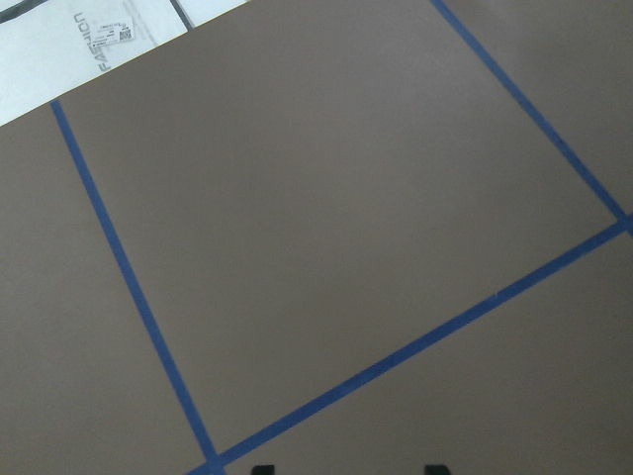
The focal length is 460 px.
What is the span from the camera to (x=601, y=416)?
1.138 ft

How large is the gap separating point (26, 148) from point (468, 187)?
438 mm

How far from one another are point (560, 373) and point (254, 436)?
0.24 m

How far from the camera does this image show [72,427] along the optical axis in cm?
38.2

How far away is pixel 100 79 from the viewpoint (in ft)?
1.59

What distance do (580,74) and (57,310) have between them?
1.743ft

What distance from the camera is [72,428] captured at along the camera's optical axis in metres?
0.38

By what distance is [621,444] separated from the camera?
1.114 feet

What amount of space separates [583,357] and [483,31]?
0.32 meters

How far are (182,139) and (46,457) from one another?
303mm

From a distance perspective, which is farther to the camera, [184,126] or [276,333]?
[184,126]

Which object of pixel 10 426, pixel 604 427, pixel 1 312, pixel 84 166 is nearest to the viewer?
pixel 604 427

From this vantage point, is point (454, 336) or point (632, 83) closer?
point (454, 336)

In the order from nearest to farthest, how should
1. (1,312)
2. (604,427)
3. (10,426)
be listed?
(604,427), (10,426), (1,312)

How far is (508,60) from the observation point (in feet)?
1.47

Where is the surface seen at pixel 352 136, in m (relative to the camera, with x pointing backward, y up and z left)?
(-0.438, 0.099, -0.034)

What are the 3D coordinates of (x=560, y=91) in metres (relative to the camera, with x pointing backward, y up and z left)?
(-0.432, 0.140, -0.229)

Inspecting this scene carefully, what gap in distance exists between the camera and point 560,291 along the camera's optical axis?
0.38m

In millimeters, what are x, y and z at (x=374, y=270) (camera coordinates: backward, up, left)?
(-397, -26, -50)

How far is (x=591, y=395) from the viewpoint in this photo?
13.85 inches

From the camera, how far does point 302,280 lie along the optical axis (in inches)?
15.77

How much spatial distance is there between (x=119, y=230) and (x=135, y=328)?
95 millimetres

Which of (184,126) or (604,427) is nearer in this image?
(604,427)
